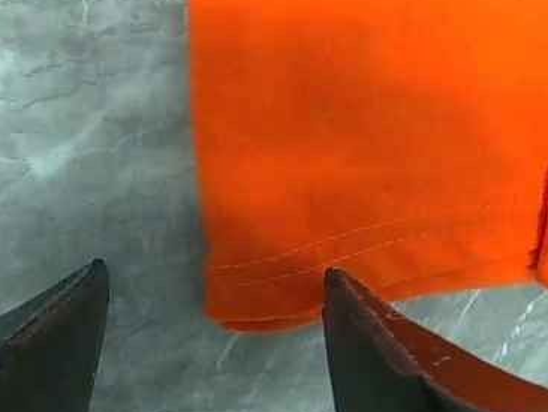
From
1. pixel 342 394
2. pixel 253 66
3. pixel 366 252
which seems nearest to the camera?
pixel 342 394

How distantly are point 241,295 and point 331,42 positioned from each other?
7.0 centimetres

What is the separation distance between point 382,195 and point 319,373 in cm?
6.1

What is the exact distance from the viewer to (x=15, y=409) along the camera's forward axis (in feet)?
0.29

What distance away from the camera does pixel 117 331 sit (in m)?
0.16

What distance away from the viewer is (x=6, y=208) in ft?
0.45

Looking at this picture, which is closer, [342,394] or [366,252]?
[342,394]

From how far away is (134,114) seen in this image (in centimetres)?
13.8

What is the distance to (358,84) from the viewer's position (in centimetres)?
14.9

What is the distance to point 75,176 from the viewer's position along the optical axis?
0.14 metres

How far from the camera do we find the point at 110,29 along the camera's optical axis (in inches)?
5.12

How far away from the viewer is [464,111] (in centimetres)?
16.1

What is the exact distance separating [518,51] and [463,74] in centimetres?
1.8

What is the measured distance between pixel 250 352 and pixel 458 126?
0.09m

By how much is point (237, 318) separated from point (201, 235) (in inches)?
1.05

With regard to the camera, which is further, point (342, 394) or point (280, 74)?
point (280, 74)

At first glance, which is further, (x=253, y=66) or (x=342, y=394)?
(x=253, y=66)

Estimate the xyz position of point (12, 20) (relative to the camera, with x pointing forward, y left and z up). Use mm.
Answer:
(123, 56, 40)

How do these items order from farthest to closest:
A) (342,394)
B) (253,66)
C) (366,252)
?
(366,252) → (253,66) → (342,394)

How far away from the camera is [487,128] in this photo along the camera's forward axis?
0.17 meters

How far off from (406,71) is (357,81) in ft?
0.04

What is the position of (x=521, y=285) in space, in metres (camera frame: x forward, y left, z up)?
(0.198, -0.082, -0.026)

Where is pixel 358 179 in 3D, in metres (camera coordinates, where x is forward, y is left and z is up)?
(0.158, -0.022, 0.007)
